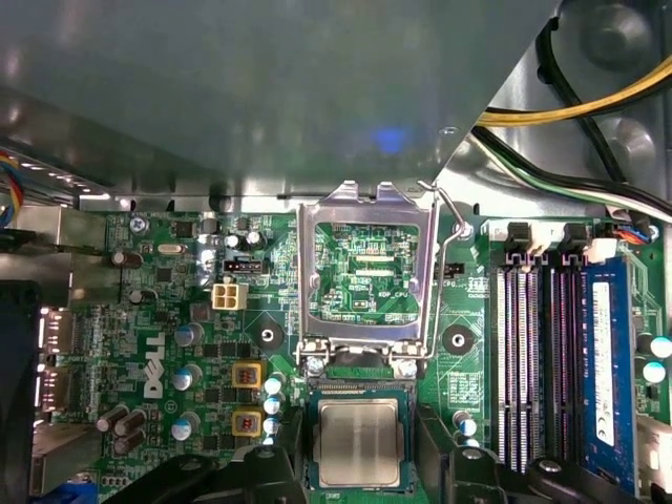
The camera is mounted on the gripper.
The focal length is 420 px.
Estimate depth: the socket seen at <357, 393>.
Around 15.7 cm.
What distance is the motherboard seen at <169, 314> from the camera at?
Approximately 16.9 cm.
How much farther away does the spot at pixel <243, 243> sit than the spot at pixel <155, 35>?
Close to 10.2 cm.
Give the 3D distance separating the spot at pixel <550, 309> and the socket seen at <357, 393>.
Somewhere around 8.0 cm.
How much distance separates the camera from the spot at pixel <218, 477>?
Roughly 9.9 cm from the viewpoint.
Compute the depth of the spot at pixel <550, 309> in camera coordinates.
Roughly 15.7 cm from the viewpoint.
